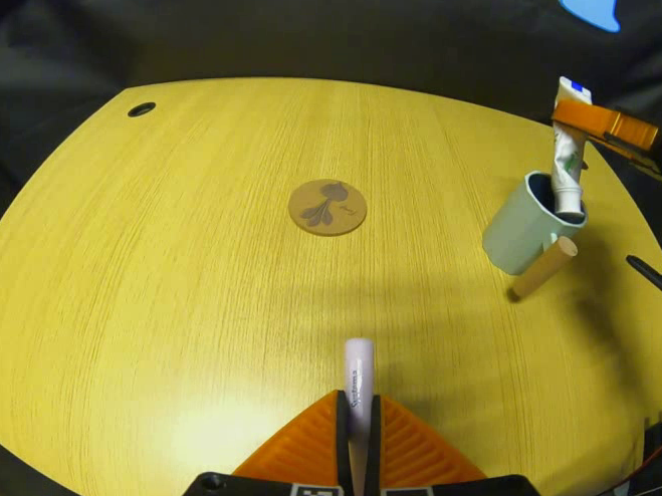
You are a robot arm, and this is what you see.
Which side edge of the image, left or right, would the cup reach first if pushed sideways along the shortest route out?
=> Right.
With x growing to the right, is centre_x minus the cup's x greater than zero?
=> No.
